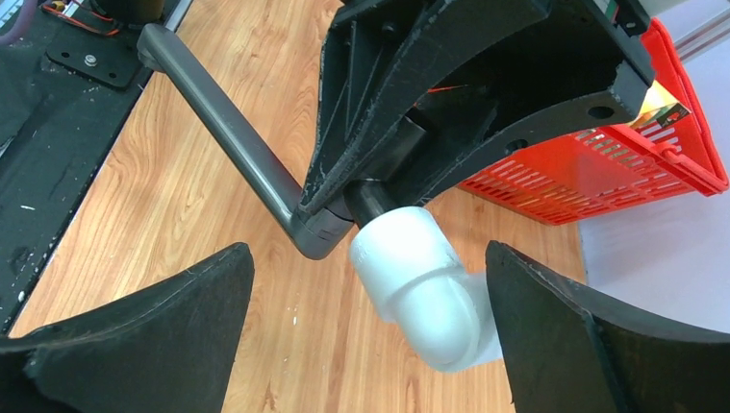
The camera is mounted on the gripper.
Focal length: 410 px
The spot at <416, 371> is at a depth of four hundred fifty-eight millimetres.
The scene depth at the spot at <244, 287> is one hundred twenty-one millimetres.
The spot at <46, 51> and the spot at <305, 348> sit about three hundred sixty-seven millimetres from each other.
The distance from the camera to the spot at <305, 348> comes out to four hundred five millimetres.
